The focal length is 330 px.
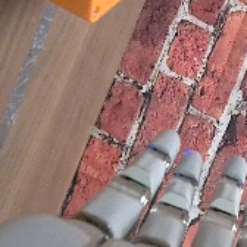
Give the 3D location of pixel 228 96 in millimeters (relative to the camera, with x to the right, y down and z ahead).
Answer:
(180, -49, 571)

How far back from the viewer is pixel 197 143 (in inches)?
22.81

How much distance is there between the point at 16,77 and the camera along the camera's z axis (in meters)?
0.337

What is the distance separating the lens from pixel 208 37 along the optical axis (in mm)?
580

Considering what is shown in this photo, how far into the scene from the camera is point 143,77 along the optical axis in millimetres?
592

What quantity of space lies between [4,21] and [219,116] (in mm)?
370

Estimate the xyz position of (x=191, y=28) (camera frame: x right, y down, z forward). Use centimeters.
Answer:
(11.7, -15.0, 58.5)

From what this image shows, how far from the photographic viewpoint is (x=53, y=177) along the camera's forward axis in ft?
1.697

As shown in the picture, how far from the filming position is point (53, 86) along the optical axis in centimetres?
40.9

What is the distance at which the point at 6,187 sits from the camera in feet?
1.302

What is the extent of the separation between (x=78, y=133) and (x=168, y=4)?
9.64 inches

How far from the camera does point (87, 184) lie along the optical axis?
1.997 ft

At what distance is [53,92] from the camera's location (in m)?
0.415

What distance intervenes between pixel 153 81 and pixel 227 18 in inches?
6.39

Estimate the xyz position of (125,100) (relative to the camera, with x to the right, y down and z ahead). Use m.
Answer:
(0.008, -0.034, 0.594)
